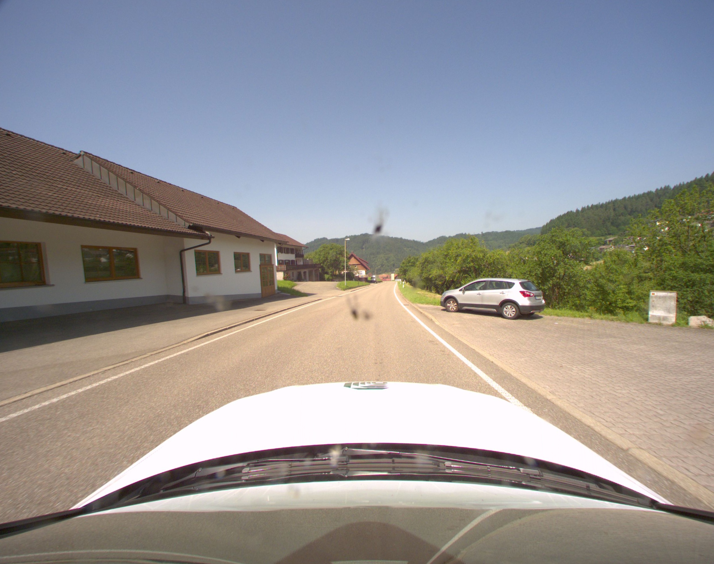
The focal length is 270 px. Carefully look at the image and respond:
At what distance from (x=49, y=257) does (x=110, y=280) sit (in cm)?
225

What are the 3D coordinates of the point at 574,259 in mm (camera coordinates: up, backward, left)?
(1235, -16229, -12906)

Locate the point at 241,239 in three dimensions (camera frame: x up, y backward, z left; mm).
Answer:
(3060, -20382, 9199)

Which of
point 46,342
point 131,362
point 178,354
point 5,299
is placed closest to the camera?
point 131,362

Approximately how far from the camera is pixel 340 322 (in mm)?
9893

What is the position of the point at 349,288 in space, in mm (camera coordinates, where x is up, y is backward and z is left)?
(-1382, -46702, 2252)

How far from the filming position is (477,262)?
22.8m

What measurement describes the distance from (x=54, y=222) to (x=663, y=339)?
55.2 ft

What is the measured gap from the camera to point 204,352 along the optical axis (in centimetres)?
592

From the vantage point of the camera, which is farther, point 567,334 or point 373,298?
point 373,298

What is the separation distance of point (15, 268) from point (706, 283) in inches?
1351

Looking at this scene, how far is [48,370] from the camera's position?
15.7 ft

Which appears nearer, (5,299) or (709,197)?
(5,299)

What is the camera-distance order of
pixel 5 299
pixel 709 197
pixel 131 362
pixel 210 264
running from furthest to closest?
pixel 709 197, pixel 210 264, pixel 5 299, pixel 131 362

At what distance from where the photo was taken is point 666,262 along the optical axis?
19.9m

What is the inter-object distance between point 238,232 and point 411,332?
48.4 ft

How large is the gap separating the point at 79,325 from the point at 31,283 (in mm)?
2578

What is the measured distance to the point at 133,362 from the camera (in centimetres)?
531

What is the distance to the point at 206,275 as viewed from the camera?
16146mm

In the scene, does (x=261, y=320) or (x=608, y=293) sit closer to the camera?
(x=261, y=320)

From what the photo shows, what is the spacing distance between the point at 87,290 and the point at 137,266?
2508 millimetres

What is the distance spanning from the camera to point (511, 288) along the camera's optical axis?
10.3m

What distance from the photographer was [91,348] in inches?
246
